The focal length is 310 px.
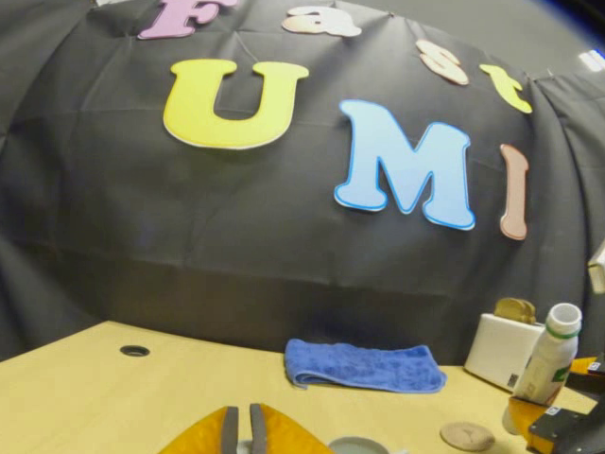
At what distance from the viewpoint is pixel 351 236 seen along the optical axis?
678 millimetres

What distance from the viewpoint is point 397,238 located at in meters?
0.693

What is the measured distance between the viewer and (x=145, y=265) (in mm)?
601

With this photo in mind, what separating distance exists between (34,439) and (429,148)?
0.987 metres

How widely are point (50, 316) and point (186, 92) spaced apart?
755 millimetres

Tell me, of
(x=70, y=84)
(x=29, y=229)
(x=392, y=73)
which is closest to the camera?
(x=29, y=229)

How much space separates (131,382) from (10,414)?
0.678 feet

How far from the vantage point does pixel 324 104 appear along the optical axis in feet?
2.456

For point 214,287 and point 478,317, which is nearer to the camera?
point 214,287

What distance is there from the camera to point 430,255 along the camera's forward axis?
2.293 feet

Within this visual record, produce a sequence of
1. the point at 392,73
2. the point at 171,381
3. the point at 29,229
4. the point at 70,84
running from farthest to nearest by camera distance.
the point at 392,73
the point at 70,84
the point at 29,229
the point at 171,381

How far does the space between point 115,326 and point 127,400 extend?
0.381 m

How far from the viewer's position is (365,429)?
326 millimetres

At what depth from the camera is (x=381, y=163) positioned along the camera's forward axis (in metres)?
0.725

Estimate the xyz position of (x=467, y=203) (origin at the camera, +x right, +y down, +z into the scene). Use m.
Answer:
(0.450, -0.089, 0.736)

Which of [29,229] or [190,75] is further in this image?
[190,75]

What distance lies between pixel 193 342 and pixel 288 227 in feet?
1.205

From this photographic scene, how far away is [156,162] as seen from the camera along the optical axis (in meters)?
0.632

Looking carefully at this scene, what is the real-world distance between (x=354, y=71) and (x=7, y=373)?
111.6 centimetres

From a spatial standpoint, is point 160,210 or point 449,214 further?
point 449,214

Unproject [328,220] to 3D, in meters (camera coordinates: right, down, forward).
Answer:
(0.059, -0.017, 0.678)

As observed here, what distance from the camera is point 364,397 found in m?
0.447

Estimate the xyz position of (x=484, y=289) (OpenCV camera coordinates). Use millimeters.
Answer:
(510, 162, 709)
